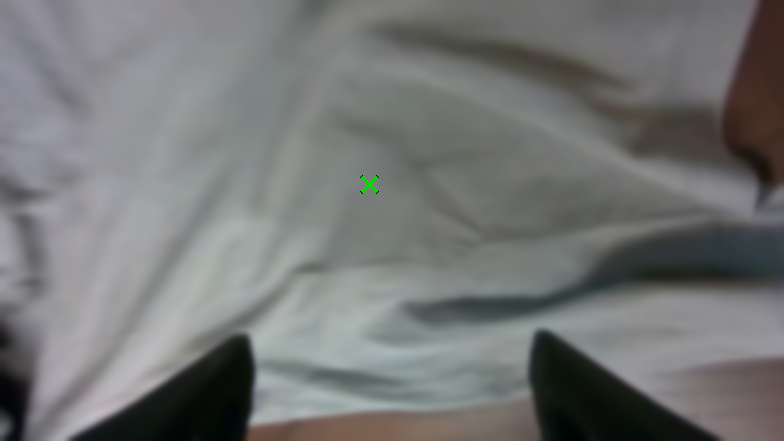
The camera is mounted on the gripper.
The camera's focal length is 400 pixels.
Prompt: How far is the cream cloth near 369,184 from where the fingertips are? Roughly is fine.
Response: 0.15 m, roughly.

